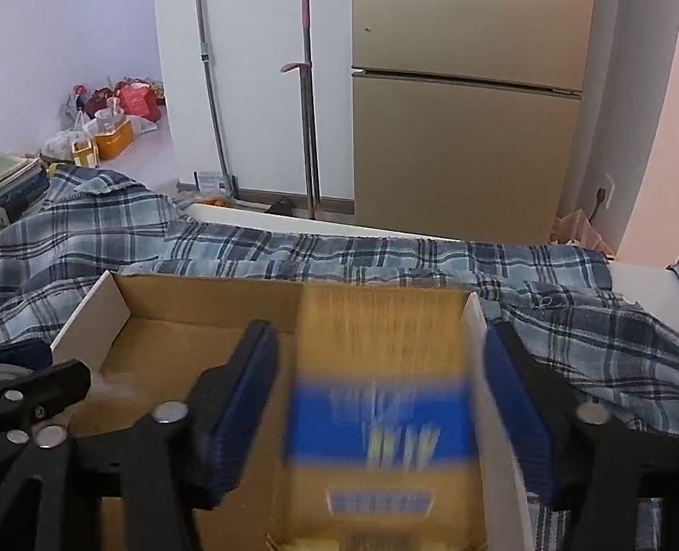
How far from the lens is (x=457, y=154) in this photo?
0.934 meters

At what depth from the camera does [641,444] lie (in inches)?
2.59

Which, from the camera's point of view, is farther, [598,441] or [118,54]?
[118,54]

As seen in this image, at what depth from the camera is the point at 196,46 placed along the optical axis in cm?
142.7

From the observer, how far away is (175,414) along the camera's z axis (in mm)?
80

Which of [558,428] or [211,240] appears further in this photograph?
[211,240]

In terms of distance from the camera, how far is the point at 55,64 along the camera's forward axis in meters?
2.109

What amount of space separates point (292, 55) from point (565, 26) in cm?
97.6

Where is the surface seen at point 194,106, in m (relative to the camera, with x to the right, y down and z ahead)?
(-0.608, -0.673, 1.598)

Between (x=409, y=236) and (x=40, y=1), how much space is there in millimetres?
2885

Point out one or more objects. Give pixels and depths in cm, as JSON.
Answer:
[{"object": "gold fridge", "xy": [470, 31], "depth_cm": 75.3}, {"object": "box", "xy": [183, 367], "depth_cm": 25.5}, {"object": "plaid shirt", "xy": [624, 311], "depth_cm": 23.9}]

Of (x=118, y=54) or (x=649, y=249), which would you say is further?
(x=118, y=54)

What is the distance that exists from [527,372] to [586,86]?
149.4 cm

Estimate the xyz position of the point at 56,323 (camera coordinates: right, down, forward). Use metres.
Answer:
(-0.202, 0.041, 0.259)

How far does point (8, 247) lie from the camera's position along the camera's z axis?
0.951ft

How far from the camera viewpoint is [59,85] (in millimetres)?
2203

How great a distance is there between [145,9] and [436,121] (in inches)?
117.03

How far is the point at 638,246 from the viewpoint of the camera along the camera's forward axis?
104.0cm
